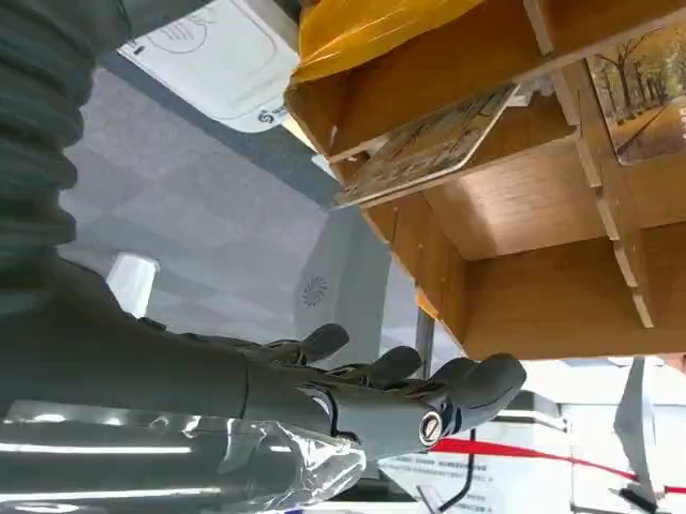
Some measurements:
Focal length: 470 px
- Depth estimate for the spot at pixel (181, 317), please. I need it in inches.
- 137 inches
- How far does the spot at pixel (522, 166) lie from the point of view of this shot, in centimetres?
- 21 centimetres
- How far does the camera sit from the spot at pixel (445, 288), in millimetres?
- 251 millimetres
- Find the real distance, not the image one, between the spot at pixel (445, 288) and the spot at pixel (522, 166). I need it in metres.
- 0.08 metres
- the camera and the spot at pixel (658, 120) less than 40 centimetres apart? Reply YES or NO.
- YES
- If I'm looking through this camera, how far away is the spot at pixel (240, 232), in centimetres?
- 227 centimetres
